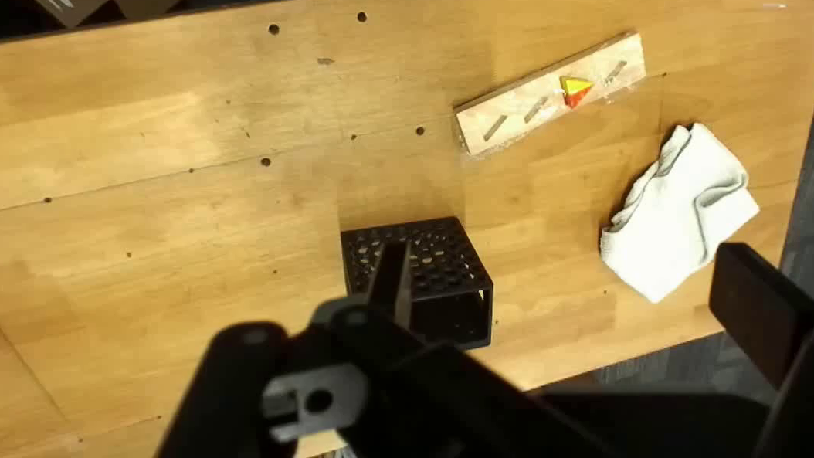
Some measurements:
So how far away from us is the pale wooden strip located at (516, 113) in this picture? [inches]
Approximately 23.6in.
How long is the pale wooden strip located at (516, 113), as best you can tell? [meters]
Approximately 0.217m.
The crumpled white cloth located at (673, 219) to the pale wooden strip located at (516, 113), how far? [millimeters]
It's about 285mm.
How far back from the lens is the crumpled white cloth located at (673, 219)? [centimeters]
Looks like 73.6cm.
